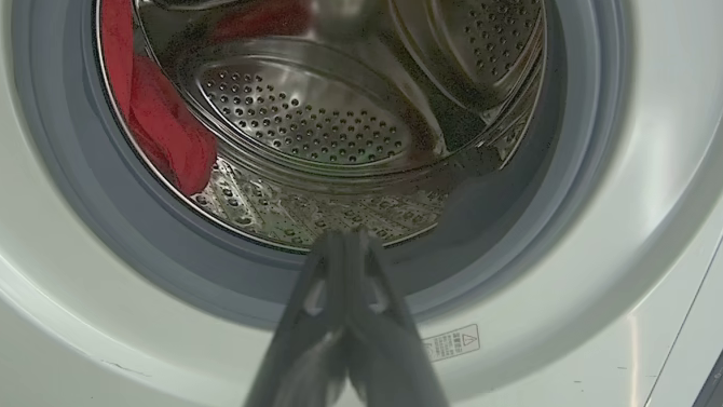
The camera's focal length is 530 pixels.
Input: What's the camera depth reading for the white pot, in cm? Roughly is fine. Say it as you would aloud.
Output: no white pot visible
